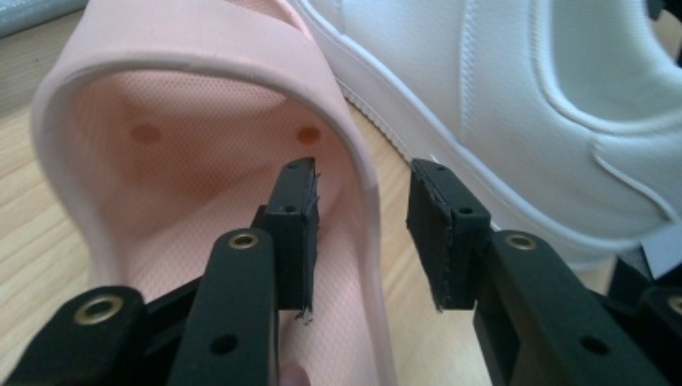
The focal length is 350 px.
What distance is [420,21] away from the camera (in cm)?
14.4

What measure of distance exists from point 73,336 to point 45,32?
0.194m

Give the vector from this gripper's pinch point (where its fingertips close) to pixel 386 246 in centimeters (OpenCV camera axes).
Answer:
(1.1, 2.2, 4.6)

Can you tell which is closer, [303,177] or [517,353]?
[517,353]

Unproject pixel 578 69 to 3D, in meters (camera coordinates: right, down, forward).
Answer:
(0.077, -0.040, 0.113)

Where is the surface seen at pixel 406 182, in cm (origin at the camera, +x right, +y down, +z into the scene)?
(3.3, -0.5, 17.8)

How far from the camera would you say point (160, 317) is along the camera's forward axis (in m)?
0.064

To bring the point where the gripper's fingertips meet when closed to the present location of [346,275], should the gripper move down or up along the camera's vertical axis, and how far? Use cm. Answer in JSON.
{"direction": "down", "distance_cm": 2.9}

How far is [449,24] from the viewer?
0.134 m

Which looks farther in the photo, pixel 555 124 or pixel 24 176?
pixel 24 176

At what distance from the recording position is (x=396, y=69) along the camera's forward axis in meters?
0.159

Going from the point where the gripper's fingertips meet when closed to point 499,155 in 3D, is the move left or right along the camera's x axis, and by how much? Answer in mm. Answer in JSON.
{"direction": "right", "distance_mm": 51}

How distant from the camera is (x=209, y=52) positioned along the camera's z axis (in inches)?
2.88

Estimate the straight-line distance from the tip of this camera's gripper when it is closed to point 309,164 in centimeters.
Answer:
2.4

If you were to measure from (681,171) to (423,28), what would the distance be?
0.100 metres

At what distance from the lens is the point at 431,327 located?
14.4cm

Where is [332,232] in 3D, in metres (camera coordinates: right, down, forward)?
(-0.004, 0.016, 0.142)

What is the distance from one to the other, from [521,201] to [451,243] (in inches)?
2.91

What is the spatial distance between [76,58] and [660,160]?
0.502 feet

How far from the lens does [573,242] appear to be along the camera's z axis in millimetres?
135

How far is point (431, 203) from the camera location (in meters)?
0.090

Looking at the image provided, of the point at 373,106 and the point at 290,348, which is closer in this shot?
the point at 290,348

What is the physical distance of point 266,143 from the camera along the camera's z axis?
0.146 meters

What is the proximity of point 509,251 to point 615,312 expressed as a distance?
2.1 centimetres

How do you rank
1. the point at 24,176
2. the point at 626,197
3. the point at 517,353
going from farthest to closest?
the point at 24,176
the point at 626,197
the point at 517,353

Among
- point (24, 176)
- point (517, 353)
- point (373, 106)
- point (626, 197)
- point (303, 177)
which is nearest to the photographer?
point (517, 353)

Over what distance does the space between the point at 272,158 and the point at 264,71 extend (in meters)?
0.075
